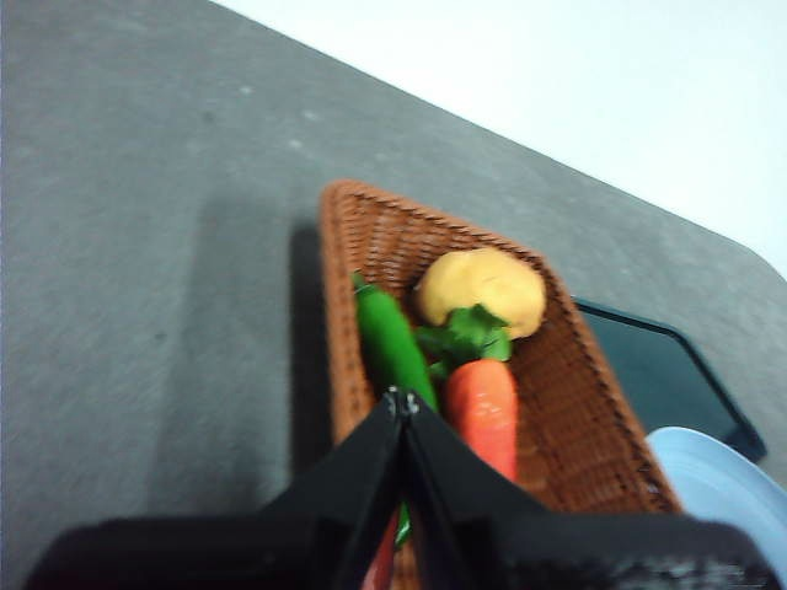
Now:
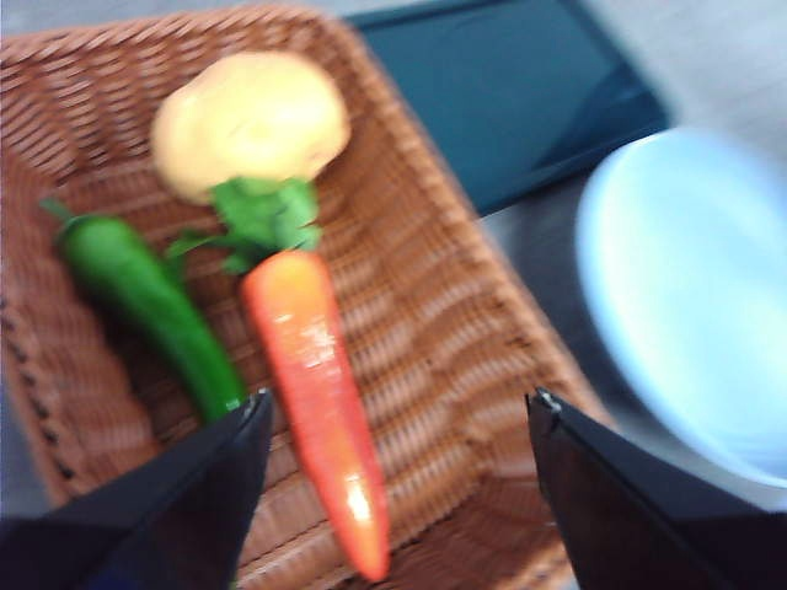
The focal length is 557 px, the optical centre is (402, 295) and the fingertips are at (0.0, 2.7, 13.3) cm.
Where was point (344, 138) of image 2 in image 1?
[536, 327]
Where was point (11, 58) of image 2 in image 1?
[375, 197]
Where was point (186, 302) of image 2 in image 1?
[421, 359]
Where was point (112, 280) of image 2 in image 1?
[380, 328]
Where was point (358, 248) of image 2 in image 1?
[523, 406]
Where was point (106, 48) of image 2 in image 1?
[420, 217]
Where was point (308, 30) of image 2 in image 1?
[531, 263]
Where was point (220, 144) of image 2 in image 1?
[476, 284]
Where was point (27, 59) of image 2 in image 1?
[380, 202]
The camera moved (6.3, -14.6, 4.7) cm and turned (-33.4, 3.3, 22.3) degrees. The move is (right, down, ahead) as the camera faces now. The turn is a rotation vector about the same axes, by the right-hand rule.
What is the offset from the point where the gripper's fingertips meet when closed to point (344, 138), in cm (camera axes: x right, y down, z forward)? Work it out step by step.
Same point in image 1: (536, 327)
Lens distortion: small
Corrected for the turn = (536, 327) rotated by (33.4, -3.3, -22.3) degrees = (455, -78)
Parallax in y = -78 - 138 = -216 px
Pixels from centre = -78 - 295 = -373 px
Depth = (focal length · move down - pixels from centre · move ahead) / parallax = (557 · (-14.6) - (-373) · 4.7) / (-216) = (-8132.2 - (-1753.1)) / (-216) = -6379.1 / (-216) = 29.5 cm
Right of the camera = (x - centre x) · depth / focal length = (344 - 402) · 29.5 / 557 = -3.1 cm
Down from the camera = (y - centre y) · depth / focal length = (138 - 295) · 29.5 / 557 = -8.3 cm
Offset = (right, down, depth) - fingertips = (-3.1, -8.3, 29.5) - (0.0, 2.7, 13.3) = (-3.1, -11.0, 16.2) cm
Between the fingers? no
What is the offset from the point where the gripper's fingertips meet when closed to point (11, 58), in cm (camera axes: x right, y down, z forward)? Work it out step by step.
Same point in image 1: (375, 197)
Lens distortion: small
Corrected for the turn = (375, 197) rotated by (33.4, -3.3, -22.3) degrees = (202, -187)
Parallax in y = -187 - 58 = -245 px
Pixels from centre = -187 - 295 = -482 px
Depth = (focal length · move down - pixels from centre · move ahead) / parallax = (557 · (-14.6) - (-482) · 4.7) / (-245) = (-8132.2 - (-2265.4)) / (-245) = -5866.8 / (-245) = 23.9 cm
Right of the camera = (x - centre x) · depth / focal length = (11 - 402) · 23.9 / 557 = -16.8 cm
Down from the camera = (y - centre y) · depth / focal length = (58 - 295) · 23.9 / 557 = -10.2 cm
Offset = (right, down, depth) - fingertips = (-16.8, -10.2, 23.9) - (0.0, 2.7, 13.3) = (-16.8, -12.9, 10.6) cm
Between the fingers? no
